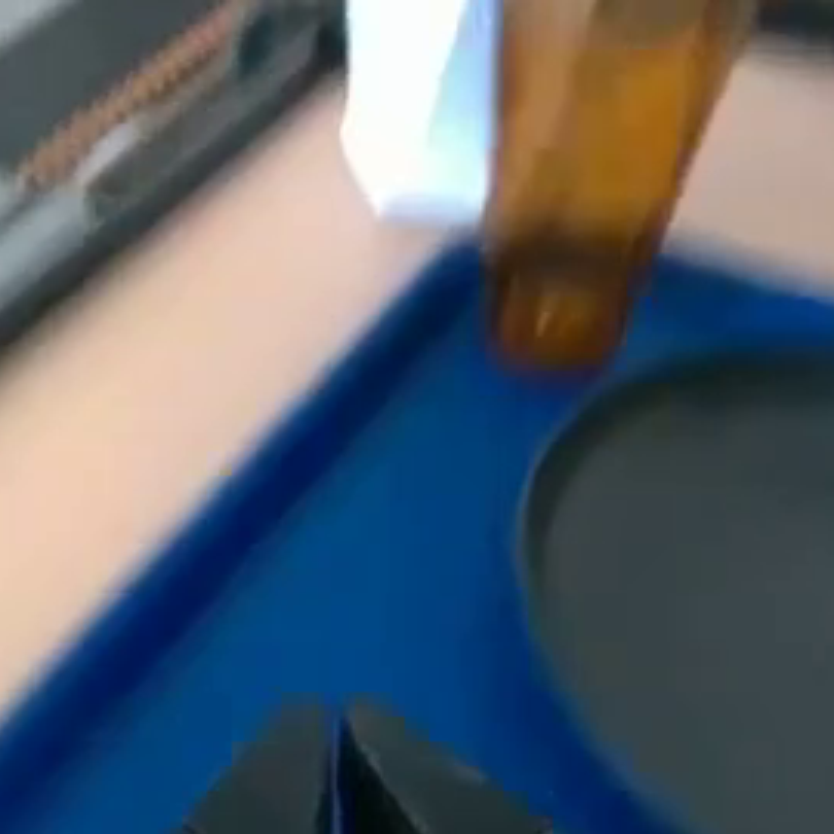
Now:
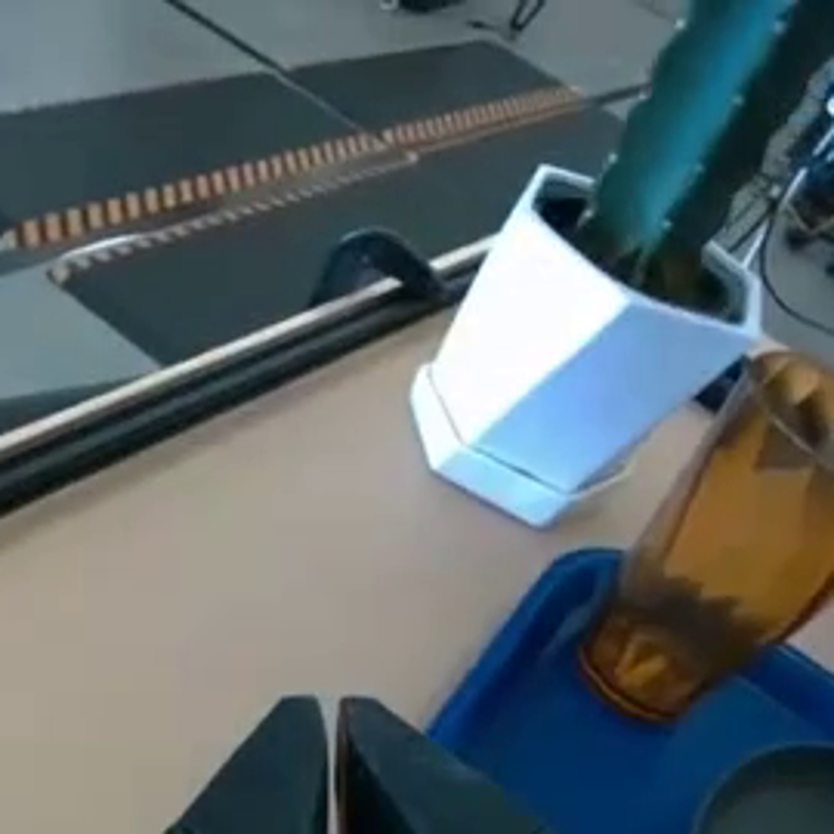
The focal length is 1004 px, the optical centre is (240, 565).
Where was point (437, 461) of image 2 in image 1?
[381, 211]
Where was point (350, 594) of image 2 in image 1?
[314, 364]
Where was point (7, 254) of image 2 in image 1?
[26, 199]
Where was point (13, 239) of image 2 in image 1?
[24, 182]
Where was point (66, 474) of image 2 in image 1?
[18, 351]
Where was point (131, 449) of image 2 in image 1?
[75, 308]
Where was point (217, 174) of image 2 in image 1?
[198, 33]
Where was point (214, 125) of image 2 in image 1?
out of view
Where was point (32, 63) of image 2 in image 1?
out of view
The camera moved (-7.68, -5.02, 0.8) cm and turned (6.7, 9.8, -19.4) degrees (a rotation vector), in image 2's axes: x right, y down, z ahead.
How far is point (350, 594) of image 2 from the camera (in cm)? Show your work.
Match in image 1: (314, 364)
Lens distortion: small
Corrected for the turn = (314, 364) rotated by (-6.7, -9.8, 19.4) degrees = (187, 489)
Shift in x = 187 − 350 = -163 px
Pixels from centre = 187 − 240 = -53 px
Depth = (focal length × move right − pixels from centre × move ahead) / shift = (1004 × (-7.68) − (-53) × 0.8) / (-163) = (-7710.72 − (-42.4)) / (-163) = -7668.32 / (-163) = 47.0 cm
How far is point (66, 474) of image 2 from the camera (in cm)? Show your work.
Match in image 1: (18, 351)
Lens distortion: small
Corrected for the turn = (18, 351) rotated by (-6.7, -9.8, 19.4) degrees = (-92, 370)
Shift in x = -92 − 66 = -158 px
Pixels from centre = -92 − 240 = -332 px
Depth = (focal length × move right − pixels from centre × move ahead) / shift = (1004 × (-7.68) − (-332) × 0.8) / (-158) = (-7710.72 − (-265.6)) / (-158) = -7445.12 / (-158) = 47.1 cm
